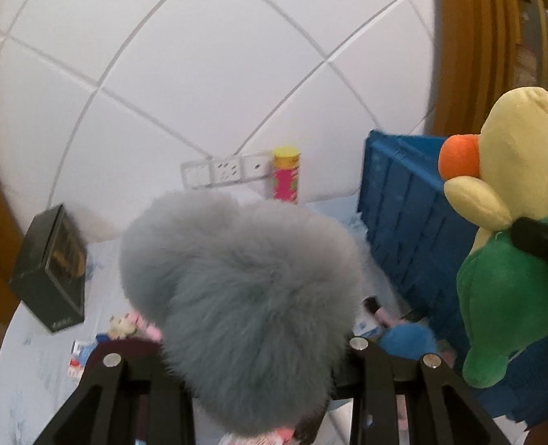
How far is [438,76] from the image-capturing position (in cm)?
66.3

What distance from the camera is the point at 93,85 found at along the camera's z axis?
16.79 inches

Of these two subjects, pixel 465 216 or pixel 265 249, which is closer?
pixel 265 249

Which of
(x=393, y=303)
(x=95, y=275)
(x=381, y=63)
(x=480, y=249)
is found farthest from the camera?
(x=381, y=63)

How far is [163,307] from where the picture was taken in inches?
2.88

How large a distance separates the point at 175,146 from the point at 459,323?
2.324 feet

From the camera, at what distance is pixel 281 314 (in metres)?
0.065

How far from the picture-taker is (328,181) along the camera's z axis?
2.620 feet

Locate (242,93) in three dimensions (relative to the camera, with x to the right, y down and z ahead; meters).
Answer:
(-0.078, -0.328, 0.572)

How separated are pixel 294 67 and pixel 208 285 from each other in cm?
65.8

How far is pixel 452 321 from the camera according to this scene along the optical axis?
28.4 cm

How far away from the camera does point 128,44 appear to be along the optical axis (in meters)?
0.405

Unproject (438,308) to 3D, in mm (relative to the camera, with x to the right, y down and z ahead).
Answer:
(261, 133, 317)

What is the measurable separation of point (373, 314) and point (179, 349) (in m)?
0.359

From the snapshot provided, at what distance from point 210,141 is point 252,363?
635mm

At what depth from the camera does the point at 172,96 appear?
0.521 meters

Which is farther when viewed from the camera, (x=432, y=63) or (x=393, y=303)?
(x=432, y=63)

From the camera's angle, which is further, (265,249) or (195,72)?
(195,72)

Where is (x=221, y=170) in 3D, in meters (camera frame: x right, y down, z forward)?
(-0.144, -0.143, 0.668)

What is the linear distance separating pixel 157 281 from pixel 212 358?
0.031 metres

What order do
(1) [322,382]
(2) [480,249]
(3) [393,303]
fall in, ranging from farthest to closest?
(3) [393,303]
(2) [480,249]
(1) [322,382]

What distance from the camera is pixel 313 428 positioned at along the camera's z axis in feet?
0.872

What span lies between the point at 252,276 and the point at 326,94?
694 mm
